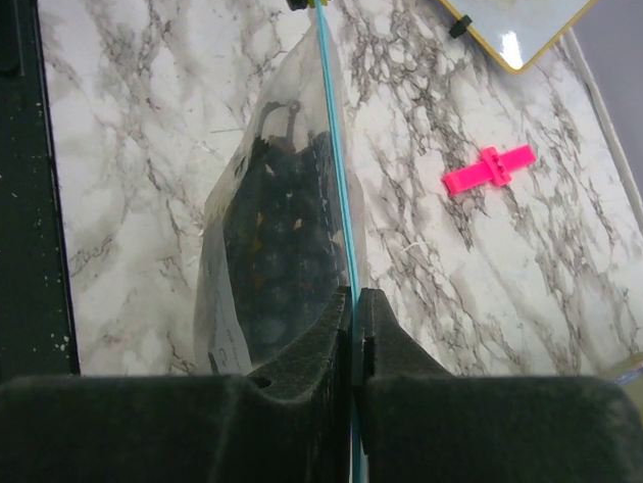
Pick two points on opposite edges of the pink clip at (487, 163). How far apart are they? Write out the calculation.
True span ≈ 4.1 cm
Opposite edges: (485, 149), (491, 181)
Span in the image = √((491 − 485)² + (181 − 149)²) = 33 px
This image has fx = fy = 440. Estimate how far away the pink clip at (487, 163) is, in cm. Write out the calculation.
Distance = focal length × true span / span in the image = 440 × 4.1 / 33 = 54.7 cm
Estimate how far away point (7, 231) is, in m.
0.320
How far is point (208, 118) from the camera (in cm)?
41.3
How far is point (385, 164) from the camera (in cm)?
48.5
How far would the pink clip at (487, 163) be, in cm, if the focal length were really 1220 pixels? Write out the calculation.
Distance = focal length × true span / span in the image = 1220 × 4.1 / 33 = 151.6 cm
